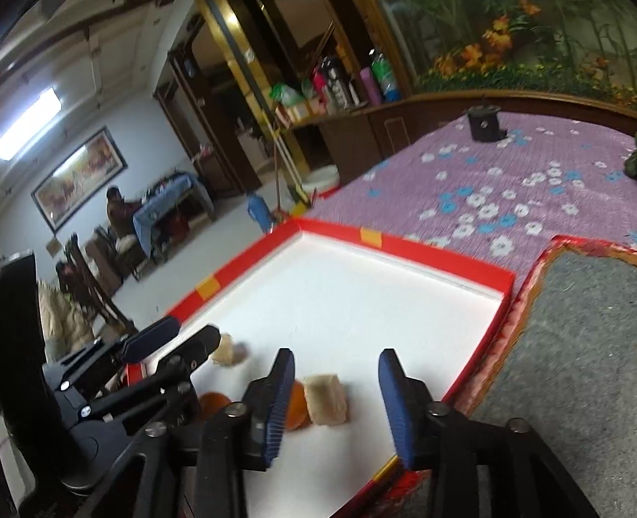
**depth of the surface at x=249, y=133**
Approximately 451.5 centimeters.

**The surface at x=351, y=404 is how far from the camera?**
Approximately 14.5 centimeters.

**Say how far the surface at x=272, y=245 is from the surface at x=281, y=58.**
Approximately 215.0 centimeters.

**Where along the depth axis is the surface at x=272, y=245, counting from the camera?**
Approximately 32.7 centimeters.

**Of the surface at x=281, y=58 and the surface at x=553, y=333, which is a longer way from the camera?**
The surface at x=281, y=58.

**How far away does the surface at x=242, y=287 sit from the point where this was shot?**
Approximately 29.8 centimeters.

